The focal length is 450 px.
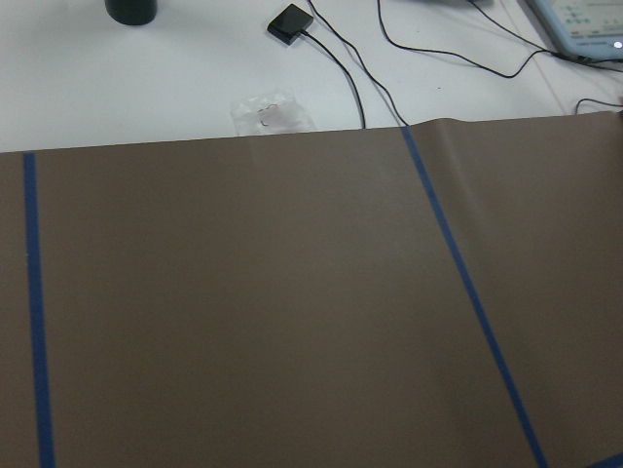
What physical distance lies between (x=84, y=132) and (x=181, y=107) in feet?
0.411

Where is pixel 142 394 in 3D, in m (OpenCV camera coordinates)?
(-0.136, 0.128, 0.364)

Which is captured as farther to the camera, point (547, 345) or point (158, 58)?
point (158, 58)

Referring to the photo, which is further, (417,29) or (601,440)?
(417,29)

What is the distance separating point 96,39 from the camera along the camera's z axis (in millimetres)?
621

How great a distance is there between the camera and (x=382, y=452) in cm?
38.8

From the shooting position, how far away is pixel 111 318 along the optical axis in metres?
0.382

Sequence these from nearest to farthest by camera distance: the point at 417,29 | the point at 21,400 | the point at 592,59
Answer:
the point at 21,400, the point at 417,29, the point at 592,59

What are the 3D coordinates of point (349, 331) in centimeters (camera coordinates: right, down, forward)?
(3.6, 9.0, 42.7)

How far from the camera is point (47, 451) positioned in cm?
33.4

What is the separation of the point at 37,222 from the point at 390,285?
0.333 metres

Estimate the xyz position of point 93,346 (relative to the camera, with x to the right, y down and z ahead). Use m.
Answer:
(-0.178, 0.091, 0.370)

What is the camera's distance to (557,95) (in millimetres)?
807

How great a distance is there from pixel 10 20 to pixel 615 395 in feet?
2.824

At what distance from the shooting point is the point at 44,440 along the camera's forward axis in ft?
1.102

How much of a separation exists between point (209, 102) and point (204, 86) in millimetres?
29

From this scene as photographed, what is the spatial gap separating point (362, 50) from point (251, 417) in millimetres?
594

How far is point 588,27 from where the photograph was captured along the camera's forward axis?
88.0 cm

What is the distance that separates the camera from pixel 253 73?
66.1cm

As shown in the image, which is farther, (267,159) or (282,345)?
(267,159)

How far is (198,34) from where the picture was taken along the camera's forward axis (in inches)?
26.27

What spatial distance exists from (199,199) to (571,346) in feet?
1.366

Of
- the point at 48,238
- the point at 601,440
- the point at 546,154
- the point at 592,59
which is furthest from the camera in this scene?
the point at 592,59
